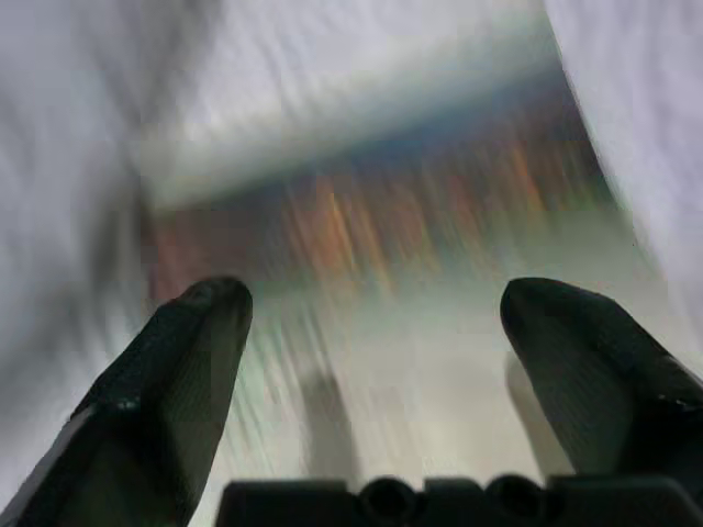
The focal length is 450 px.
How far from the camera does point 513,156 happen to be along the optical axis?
171mm

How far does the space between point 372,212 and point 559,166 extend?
0.236ft

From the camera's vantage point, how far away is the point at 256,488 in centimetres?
5.2

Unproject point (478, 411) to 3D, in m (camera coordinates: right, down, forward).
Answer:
(0.040, 0.048, 0.140)

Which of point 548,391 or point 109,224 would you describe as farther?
point 109,224

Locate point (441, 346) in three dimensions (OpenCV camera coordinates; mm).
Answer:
(30, 29, 150)

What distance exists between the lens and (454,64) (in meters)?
0.201

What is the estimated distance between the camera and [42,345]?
6.72 inches

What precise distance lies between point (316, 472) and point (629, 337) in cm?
11.0

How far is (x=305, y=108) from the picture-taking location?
211 millimetres

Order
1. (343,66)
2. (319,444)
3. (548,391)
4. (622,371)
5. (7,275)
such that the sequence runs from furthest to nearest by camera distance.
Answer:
(343,66)
(7,275)
(319,444)
(548,391)
(622,371)

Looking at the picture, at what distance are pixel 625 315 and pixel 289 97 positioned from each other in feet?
0.610

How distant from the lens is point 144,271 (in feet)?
0.621

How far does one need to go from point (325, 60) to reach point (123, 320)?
0.507 feet

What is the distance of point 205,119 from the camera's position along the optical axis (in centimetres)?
22.5

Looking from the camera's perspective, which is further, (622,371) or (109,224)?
(109,224)

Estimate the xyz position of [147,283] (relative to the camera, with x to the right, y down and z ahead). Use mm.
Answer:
(-86, 10, 187)

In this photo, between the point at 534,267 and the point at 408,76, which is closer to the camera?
the point at 534,267

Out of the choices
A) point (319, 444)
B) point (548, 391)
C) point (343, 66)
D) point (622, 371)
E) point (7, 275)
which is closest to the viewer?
point (622, 371)

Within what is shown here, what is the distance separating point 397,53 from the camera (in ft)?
0.700

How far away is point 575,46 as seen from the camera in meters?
0.190

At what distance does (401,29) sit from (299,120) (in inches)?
2.78

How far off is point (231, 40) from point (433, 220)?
0.169m
